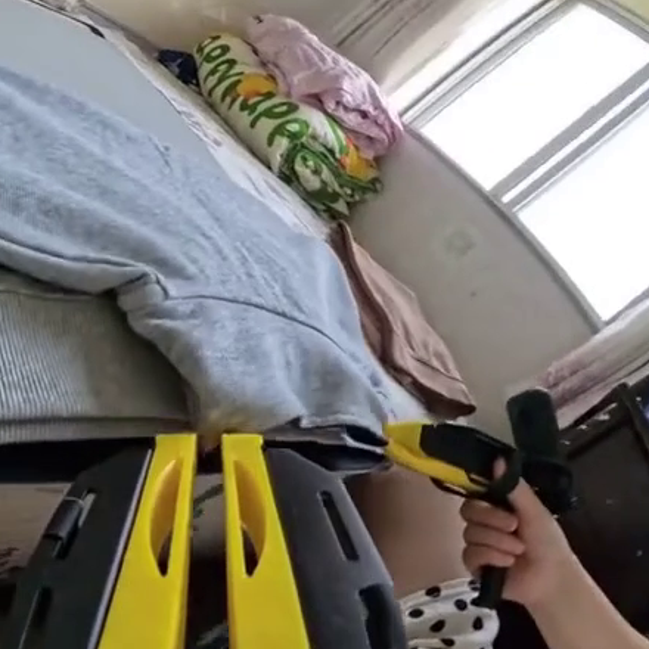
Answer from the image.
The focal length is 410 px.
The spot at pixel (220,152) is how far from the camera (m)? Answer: 1.06 m
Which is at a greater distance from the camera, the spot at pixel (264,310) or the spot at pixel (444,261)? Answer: The spot at pixel (444,261)
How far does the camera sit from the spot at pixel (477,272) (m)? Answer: 1.91 m
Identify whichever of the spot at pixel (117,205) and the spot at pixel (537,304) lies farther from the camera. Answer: The spot at pixel (537,304)
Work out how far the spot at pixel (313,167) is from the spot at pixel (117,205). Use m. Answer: 1.72 m
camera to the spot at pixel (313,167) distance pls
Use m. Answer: 1.88 m
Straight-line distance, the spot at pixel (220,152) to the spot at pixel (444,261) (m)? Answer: 1.25 m
